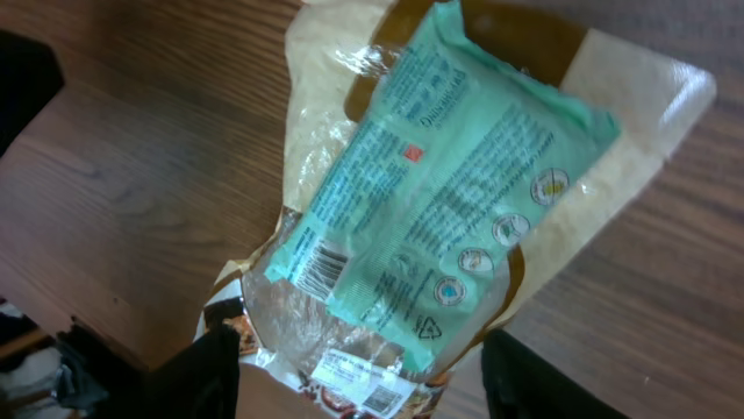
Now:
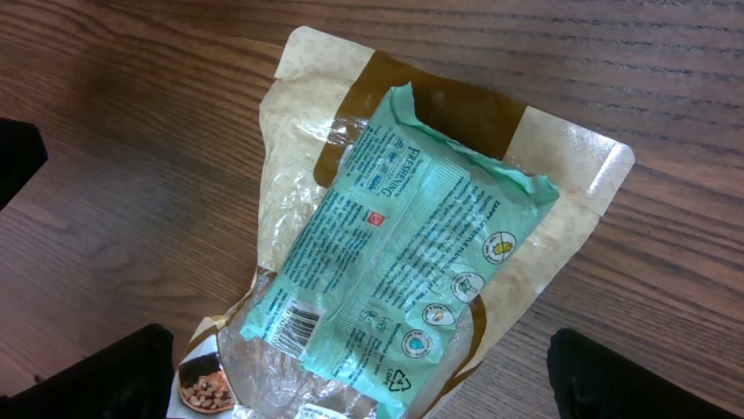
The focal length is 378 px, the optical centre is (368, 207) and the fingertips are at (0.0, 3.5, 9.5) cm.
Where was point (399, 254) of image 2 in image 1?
[436, 193]
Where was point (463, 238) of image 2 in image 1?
[510, 175]
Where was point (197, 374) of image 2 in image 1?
[221, 316]
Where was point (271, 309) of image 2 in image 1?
[297, 248]
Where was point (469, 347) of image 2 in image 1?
[503, 298]
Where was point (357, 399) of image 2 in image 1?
[383, 347]
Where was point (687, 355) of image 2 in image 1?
out of view
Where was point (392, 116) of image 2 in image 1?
[436, 35]
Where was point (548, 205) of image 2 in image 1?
[606, 143]
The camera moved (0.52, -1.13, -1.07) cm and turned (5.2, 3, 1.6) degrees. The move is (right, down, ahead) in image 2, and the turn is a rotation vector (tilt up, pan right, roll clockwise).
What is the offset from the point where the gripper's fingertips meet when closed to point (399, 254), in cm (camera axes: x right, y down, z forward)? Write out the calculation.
Match in image 1: (436, 193)
Lens distortion: small
With the camera's turn undone = (436, 193) rotated by (-5.2, -3, -1.6) degrees = (416, 226)
Disparity in y = 226 − 254 = -28 px
Pixels from centre = 226 − 207 = 19 px
Depth = (focal length × move down − pixels from centre × move ahead) ÷ disparity = (378 × (-1.13) − 19 × (-1.07)) ÷ (-28) = (-427.14 − (-20.33)) ÷ (-28) = -406.81 ÷ (-28) = 14.5 cm
Right of the camera = (x − centre x) × depth ÷ focal length = (399 − 368) × 14.5 ÷ 378 = 1.2 cm
Down from the camera = (y − centre y) × depth ÷ focal length = (254 − 207) × 14.5 ÷ 378 = 1.8 cm
From the fingertips = (right, down, depth) − fingertips = (1.2, 1.8, 14.5) − (0.0, 3.5, 9.5) = (1.2, -1.7, 5.0) cm
Between the fingers? no
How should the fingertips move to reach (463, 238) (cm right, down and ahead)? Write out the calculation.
Match in image 1: (510, 175)
Lens distortion: small
With the camera's turn undone = (510, 175) rotated by (-5.2, -3, -1.6) degrees = (487, 206)
Disparity in y = 206 − 238 = -32 px
Pixels from centre = 206 − 207 = -1 px
Depth = (focal length × move down − pixels from centre × move ahead) ÷ disparity = (378 × (-1.13) − (-1) × (-1.07)) ÷ (-32) = (-427.14 − 1.07) ÷ (-32) = -428.21 ÷ (-32) = 13.4 cm
Right of the camera = (x − centre x) × depth ÷ focal length = (463 − 368) × 13.4 ÷ 378 = 3.4 cm
Down from the camera = (y − centre y) × depth ÷ focal length = (238 − 207) × 13.4 ÷ 378 = 1.1 cm
From the fingertips = (right, down, depth) − fingertips = (3.4, 1.1, 13.4) − (0.0, 3.5, 9.5) = (3.4, -2.4, 3.9) cm
Between the fingers? no
